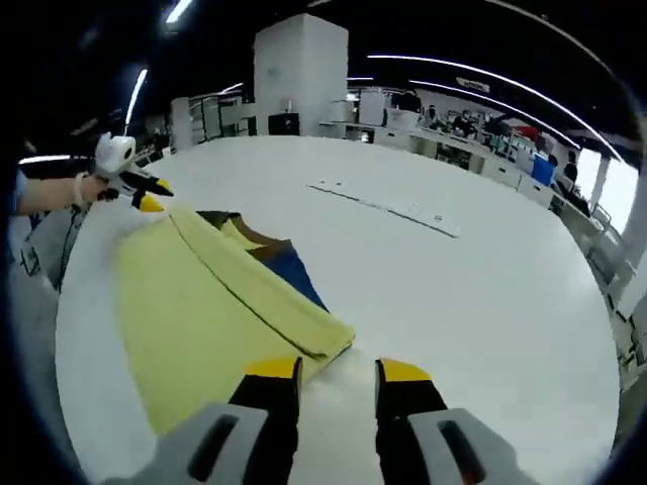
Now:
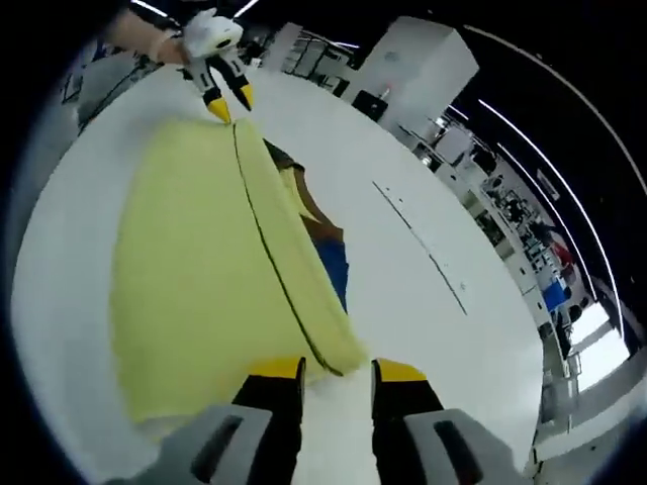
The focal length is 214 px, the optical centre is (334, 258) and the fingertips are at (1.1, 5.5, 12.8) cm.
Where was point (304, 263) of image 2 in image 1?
[265, 285]
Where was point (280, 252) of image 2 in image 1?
[241, 287]
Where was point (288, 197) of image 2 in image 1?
[232, 242]
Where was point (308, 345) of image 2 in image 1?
[297, 349]
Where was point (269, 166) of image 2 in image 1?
[209, 229]
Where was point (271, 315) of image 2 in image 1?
[253, 339]
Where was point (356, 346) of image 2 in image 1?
[339, 326]
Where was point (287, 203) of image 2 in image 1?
[231, 247]
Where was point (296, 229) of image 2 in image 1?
[246, 262]
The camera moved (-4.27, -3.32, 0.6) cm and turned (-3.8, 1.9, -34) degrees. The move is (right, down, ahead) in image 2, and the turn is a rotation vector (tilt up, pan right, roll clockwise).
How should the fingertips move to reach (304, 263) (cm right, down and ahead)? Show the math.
In image 1: (265, 285)
Lens distortion: too large to triangulate
Depth ≈ 17.1 cm
Right of the camera = (x - centre x) × depth / focal length = (304 - 334) × 17.1 / 214 = -2.4 cm
Down from the camera = (y - centre y) × depth / focal length = (263 - 258) × 17.1 / 214 = 0.4 cm
From the fingertips = (right, down, depth) - fingertips = (-2.4, 0.4, 17.1) - (1.1, 5.5, 12.8) = (-3.5, -5.1, 4.3) cm
Would the fingertips close on that exact spot? no
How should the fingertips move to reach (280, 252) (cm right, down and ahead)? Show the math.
In image 1: (241, 287)
Lens distortion: too large to triangulate
Depth ≈ 17.0 cm
Right of the camera = (x - centre x) × depth / focal length = (280 - 334) × 17.0 / 214 = -4.3 cm
Down from the camera = (y - centre y) × depth / focal length = (252 - 258) × 17.0 / 214 = -0.5 cm
From the fingertips = (right, down, depth) - fingertips = (-4.3, -0.5, 17.0) - (1.1, 5.5, 12.8) = (-5.4, -6.0, 4.2) cm
Would the fingertips close on that exact spot? no
